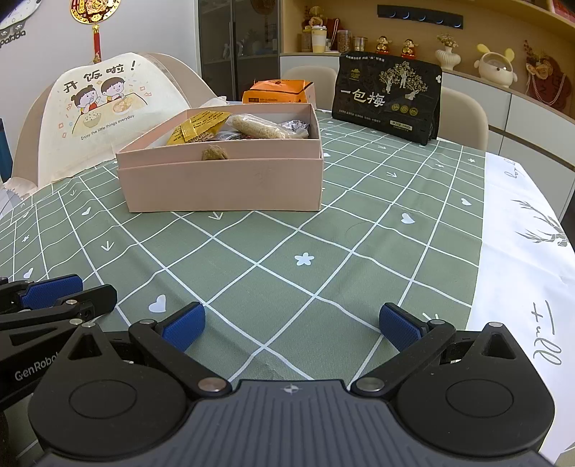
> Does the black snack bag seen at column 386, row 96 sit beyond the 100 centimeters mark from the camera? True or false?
False
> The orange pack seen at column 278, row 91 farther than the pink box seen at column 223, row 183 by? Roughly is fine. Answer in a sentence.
The additional distance from the camera to the orange pack seen at column 278, row 91, beyond the pink box seen at column 223, row 183, is 29 centimeters.
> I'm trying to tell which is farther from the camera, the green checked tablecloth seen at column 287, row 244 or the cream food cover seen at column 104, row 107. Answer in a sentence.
For the green checked tablecloth seen at column 287, row 244 versus the cream food cover seen at column 104, row 107, the deeper object is the cream food cover.
